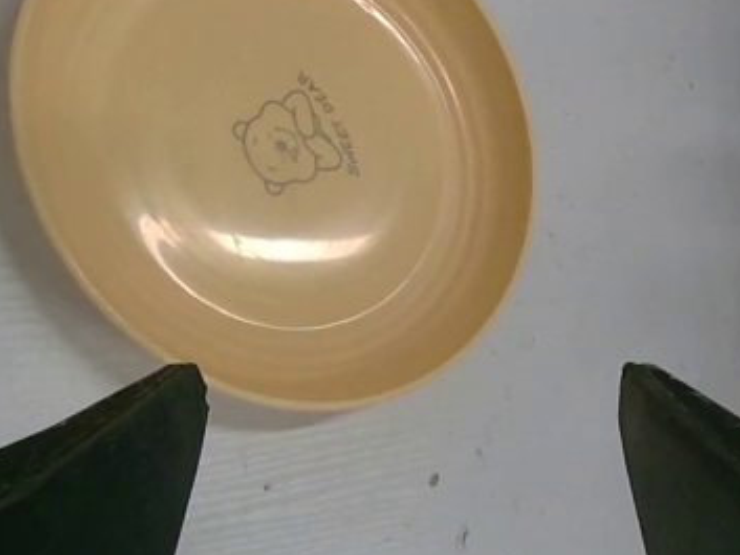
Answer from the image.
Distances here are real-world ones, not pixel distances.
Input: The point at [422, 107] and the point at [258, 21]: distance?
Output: Just about 0.074 m.
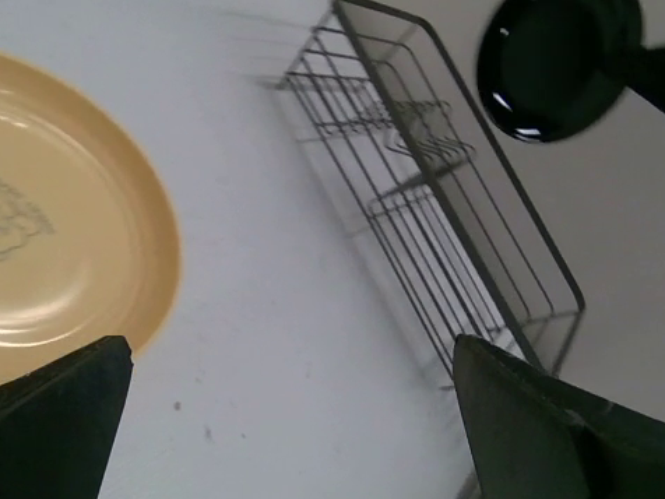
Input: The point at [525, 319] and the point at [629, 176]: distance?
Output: Just about 0.225 m.
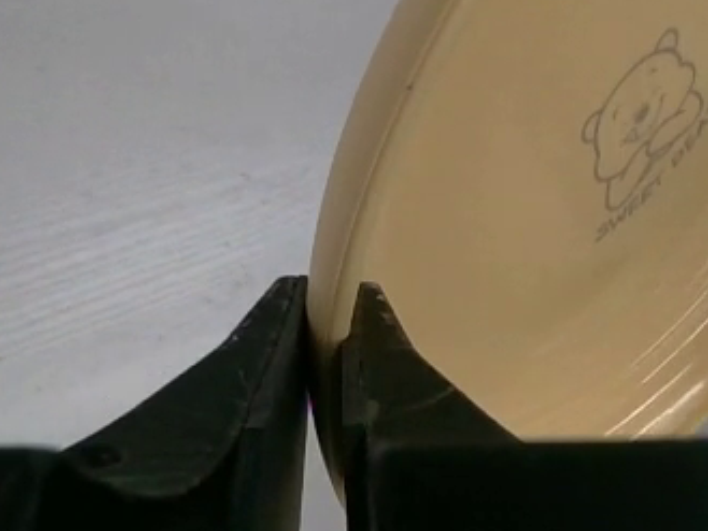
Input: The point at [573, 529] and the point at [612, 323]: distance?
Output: Just about 0.199 m.
